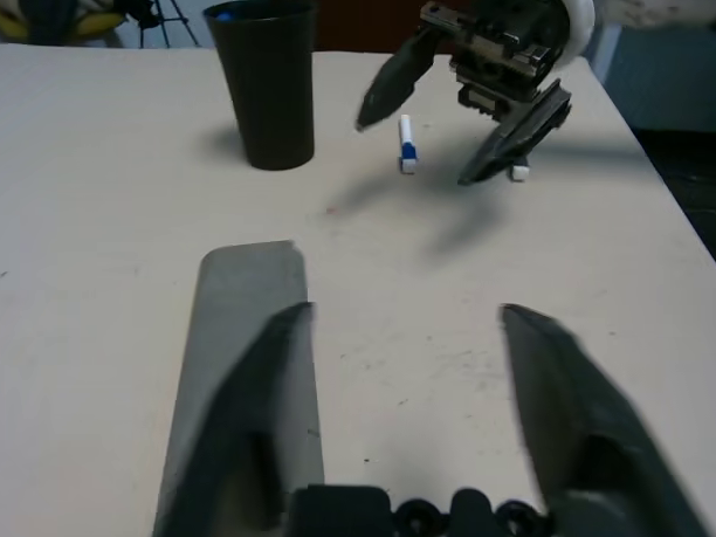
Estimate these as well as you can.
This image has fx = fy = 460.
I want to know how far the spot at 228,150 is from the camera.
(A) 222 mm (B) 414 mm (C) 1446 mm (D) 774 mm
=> B
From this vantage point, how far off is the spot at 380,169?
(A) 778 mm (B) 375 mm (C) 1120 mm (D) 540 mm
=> B
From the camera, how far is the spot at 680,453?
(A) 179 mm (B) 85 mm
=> A
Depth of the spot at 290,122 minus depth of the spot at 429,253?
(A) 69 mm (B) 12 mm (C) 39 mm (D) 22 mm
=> A
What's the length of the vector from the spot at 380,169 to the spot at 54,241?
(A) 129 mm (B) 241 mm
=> B
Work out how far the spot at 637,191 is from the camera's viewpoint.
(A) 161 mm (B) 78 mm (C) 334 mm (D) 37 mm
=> C
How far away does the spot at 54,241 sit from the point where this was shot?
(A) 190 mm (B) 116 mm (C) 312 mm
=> C
